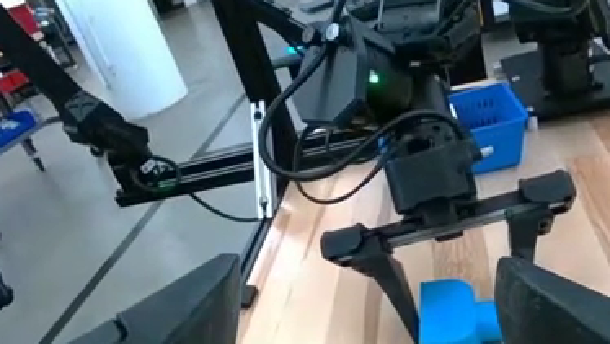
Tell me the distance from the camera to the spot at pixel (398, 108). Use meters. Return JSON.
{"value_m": 0.4}
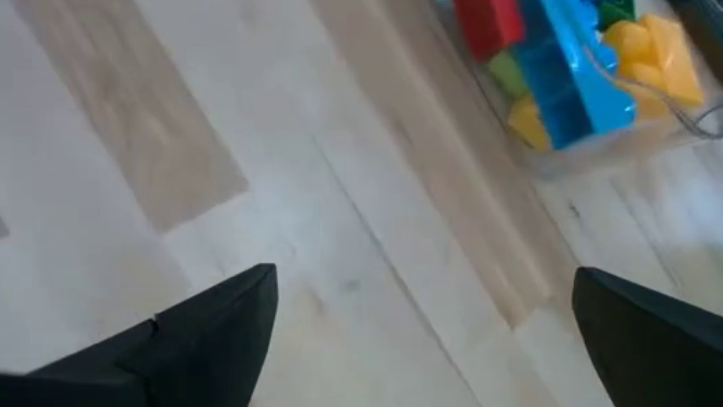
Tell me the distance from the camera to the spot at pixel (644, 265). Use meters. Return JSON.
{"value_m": 0.3}
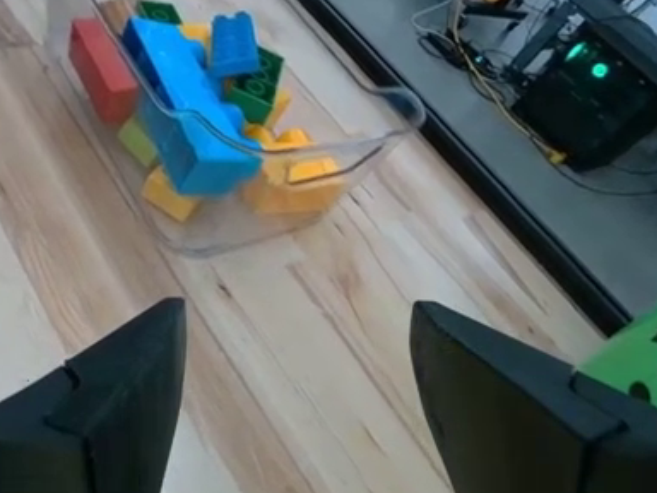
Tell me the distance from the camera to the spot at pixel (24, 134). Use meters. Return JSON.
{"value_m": 0.3}
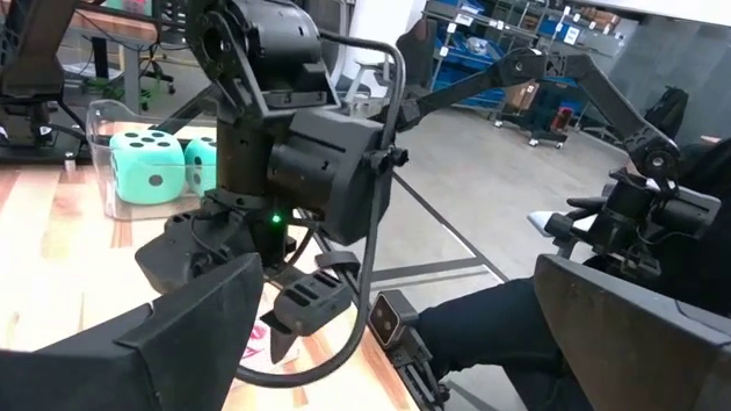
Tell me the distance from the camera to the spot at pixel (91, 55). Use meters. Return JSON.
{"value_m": 2.6}
